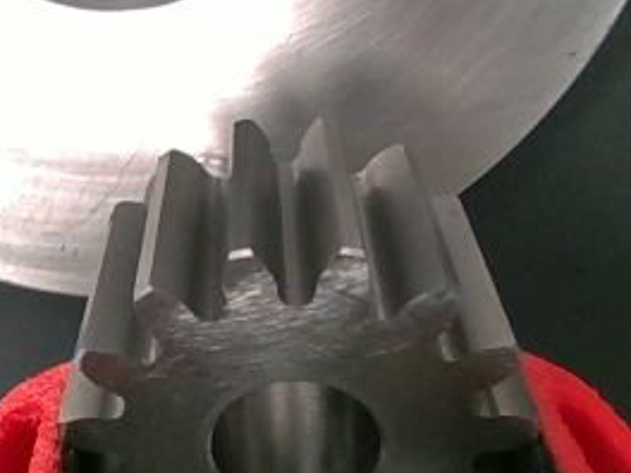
Distance from the planetary gear at column 295, row 400 to the surface at column 211, row 464? Tell me briefly.
Answer: That's roughly 0.012 m.
please estimate depth for the surface at column 524, row 115
Tell me briefly.
Answer: I'd estimate 0.123 m.
Estimate the camera's range to the planetary gear at column 295, row 400. Tell me briefly.
Answer: 0.091 m from the camera.
Is the distance from the camera to the surface at column 211, row 464 smaller than the distance from the camera to the surface at column 426, row 132?
Answer: yes
